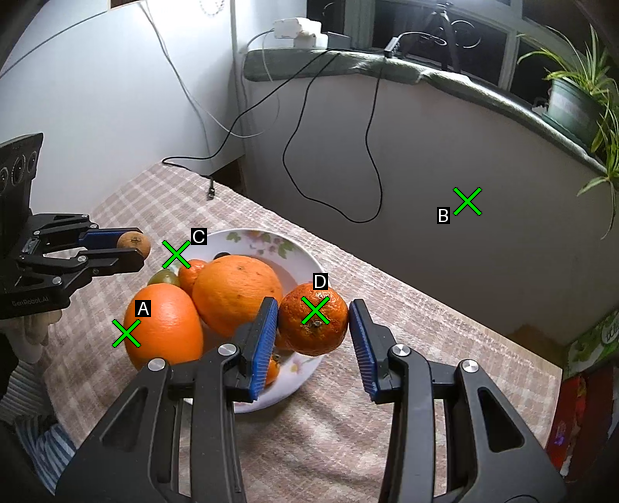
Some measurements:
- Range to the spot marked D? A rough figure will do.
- 11 centimetres
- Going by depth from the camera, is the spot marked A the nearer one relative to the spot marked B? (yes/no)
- yes
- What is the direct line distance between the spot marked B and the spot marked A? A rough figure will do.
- 52 centimetres
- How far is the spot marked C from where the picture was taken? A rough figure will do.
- 22 centimetres
